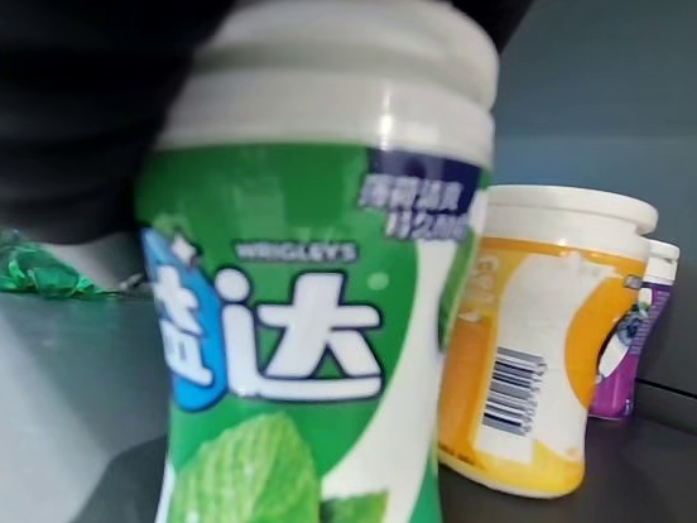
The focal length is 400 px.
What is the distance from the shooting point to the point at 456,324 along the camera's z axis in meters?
0.143

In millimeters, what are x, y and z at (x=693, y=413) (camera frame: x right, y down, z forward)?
(187, 83, 228)

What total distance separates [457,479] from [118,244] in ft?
0.435

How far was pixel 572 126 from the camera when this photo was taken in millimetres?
285

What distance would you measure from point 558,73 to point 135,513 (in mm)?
342

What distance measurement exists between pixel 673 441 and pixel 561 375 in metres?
0.134

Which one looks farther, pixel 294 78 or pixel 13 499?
pixel 13 499

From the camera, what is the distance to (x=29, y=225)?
0.062 m

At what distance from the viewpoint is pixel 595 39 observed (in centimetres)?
28.2

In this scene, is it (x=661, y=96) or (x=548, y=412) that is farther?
(x=661, y=96)

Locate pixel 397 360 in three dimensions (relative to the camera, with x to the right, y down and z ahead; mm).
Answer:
(7, 14, 58)

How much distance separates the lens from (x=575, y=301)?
0.129m

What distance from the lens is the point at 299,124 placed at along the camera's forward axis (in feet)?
0.163

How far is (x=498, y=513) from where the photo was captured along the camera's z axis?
0.405 ft

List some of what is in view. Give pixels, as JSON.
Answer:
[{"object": "orange gum bottle", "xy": [539, 334]}, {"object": "green gum bottle", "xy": [311, 334]}]

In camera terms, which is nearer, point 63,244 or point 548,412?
point 63,244

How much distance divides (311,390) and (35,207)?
0.049 m

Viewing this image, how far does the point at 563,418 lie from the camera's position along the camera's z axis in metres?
0.135
